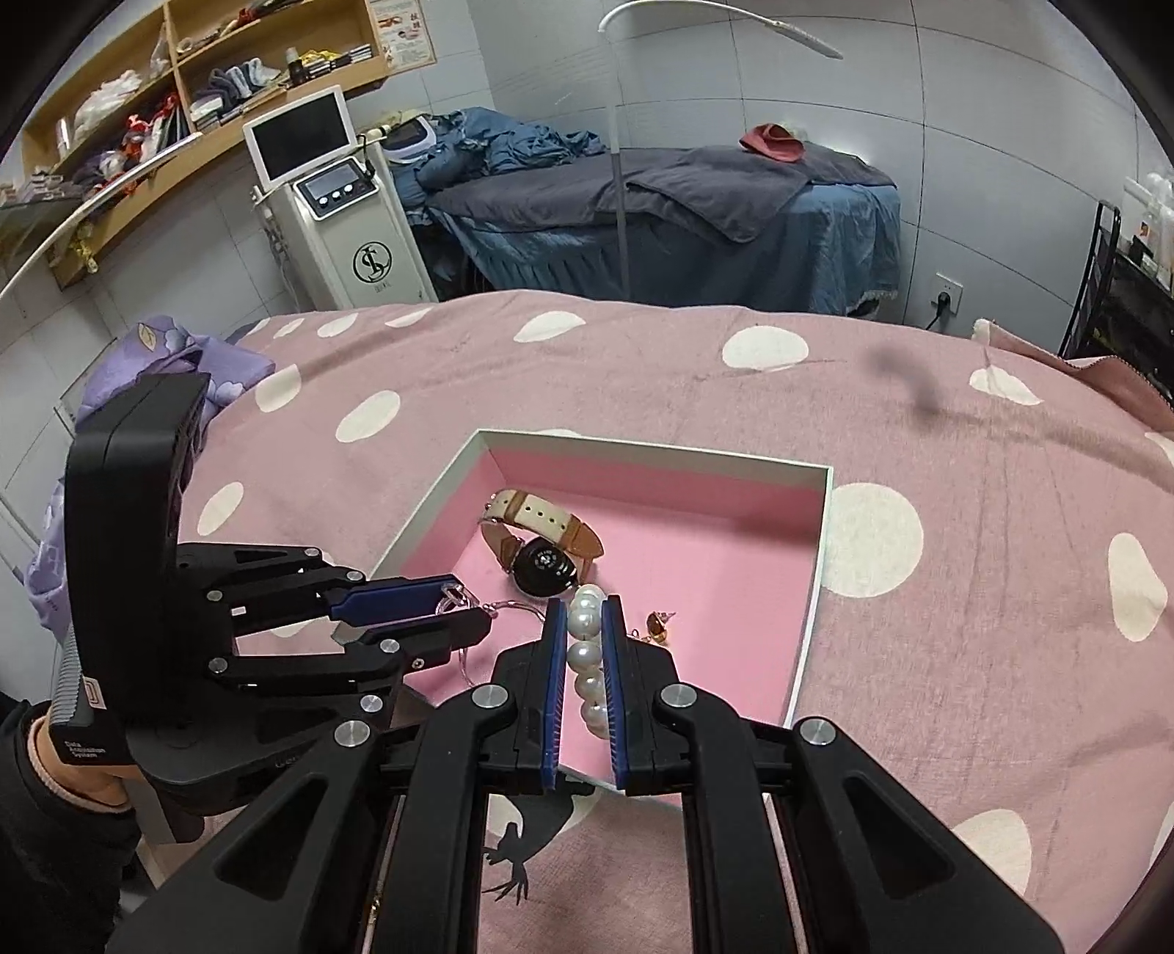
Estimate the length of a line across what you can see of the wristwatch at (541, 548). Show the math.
Actual size ≈ 5.8 cm
Opposite edges: (484, 511), (585, 577)
Size in the image = √((585 − 484)² + (577 − 511)²) = 121 px
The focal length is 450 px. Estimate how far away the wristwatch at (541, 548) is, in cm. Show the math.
Depth = focal length × actual size / size in the image = 450 × 5.8 / 121 = 21.6 cm
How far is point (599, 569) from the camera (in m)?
0.233
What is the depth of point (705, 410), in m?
0.287
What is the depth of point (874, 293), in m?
0.755
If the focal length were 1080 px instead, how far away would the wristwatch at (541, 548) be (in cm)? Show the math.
Depth = focal length × actual size / size in the image = 1080 × 5.8 / 121 = 51.8 cm
